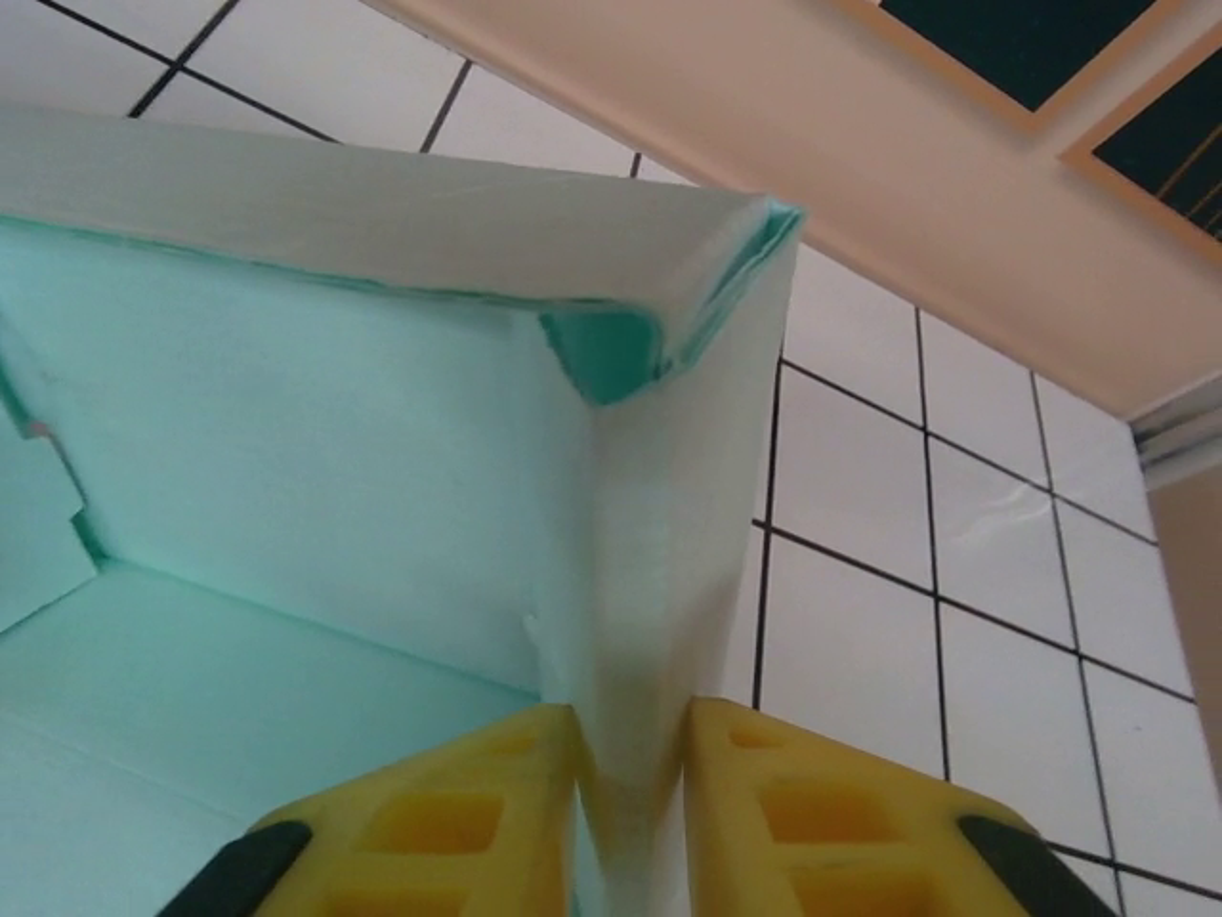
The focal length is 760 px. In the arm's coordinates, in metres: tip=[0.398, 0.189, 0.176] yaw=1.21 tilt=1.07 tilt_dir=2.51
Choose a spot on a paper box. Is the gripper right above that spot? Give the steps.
Paper box: pixel (306, 421)
Where the gripper would land: (627, 745)
Error right in the picture ≈ -0.045 m
Error up in the picture ≈ 0.045 m
Picture right, in the arm's axes = (cos(yaw), sin(yaw)) = (cos(1.21), sin(1.21)) = (0.353, 0.936)
Picture up, in the arm's axes = (-sin(yaw), cos(yaw)) = (-0.936, 0.353)
Move = error right * picture right + error up * picture up = -0.045 * (0.353, 0.936) + 0.045 * (-0.936, 0.353) = (-0.058, -0.026) m
New position = tip + move = (0.398, 0.189) + (-0.058, -0.026) = (0.340, 0.163) m
Length of the move = sqrt((-0.058)^2 + (-0.026)^2) = 0.064 m
Lined up (within 0.02 m)? 0.064 >= 0.02, so no
